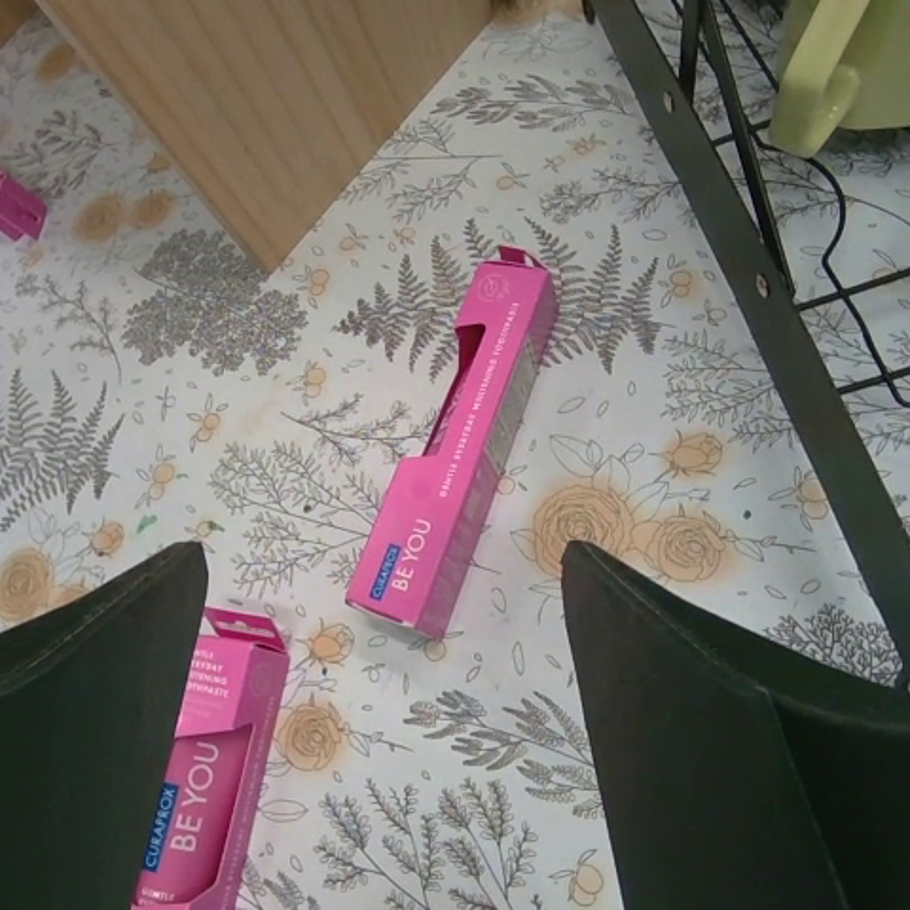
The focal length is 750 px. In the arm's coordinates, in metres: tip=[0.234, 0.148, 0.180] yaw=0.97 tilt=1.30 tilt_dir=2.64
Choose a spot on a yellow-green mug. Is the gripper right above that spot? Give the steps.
Yellow-green mug: pixel (869, 65)
Spot straight below the gripper: (526, 671)
Error right in the picture: about 0.152 m
Error up in the picture: about 0.199 m
Picture right, in the arm's axes = (cos(yaw), sin(yaw)) = (cos(0.97), sin(0.97)) = (0.565, 0.825)
Picture up, in the arm's axes = (-sin(yaw), cos(yaw)) = (-0.825, 0.565)
Move = error right * picture right + error up * picture up = 0.152 * (0.565, 0.825) + 0.199 * (-0.825, 0.565) = (-0.078, 0.238) m
Target = tip + move = (0.234, 0.148) + (-0.078, 0.238) = (0.156, 0.386) m
Distance to move = sqrt((-0.078)^2 + 0.238^2) = 0.250 m
Lined up (within 0.02 m)? 0.250 >= 0.02, so no
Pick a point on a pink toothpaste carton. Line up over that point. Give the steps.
Pink toothpaste carton: pixel (200, 838)
Spot straight below the gripper: (526, 671)
Error right in the picture: about -0.128 m
Error up in the picture: about -0.061 m
Picture right, in the arm's axes = (cos(yaw), sin(yaw)) = (cos(0.97), sin(0.97)) = (0.565, 0.825)
Picture up, in the arm's axes = (-sin(yaw), cos(yaw)) = (-0.825, 0.565)
Move = error right * picture right + error up * picture up = -0.128 * (0.565, 0.825) + (-0.061) * (-0.825, 0.565) = (-0.022, -0.140) m
Target = tip + move = (0.234, 0.148) + (-0.022, -0.140) = (0.212, 0.008) m
Distance to move = sqrt((-0.022)^2 + (-0.140)^2) = 0.142 m
Lined up already (within 0.02 m)? 0.142 >= 0.02, so no
